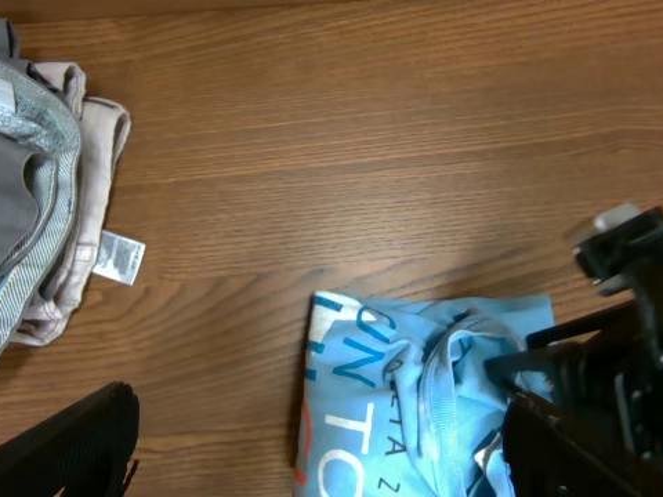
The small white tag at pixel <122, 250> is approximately 3.7 cm in width.
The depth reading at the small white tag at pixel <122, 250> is 37.7 cm.
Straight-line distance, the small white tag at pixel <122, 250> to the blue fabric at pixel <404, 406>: 25.9 cm.
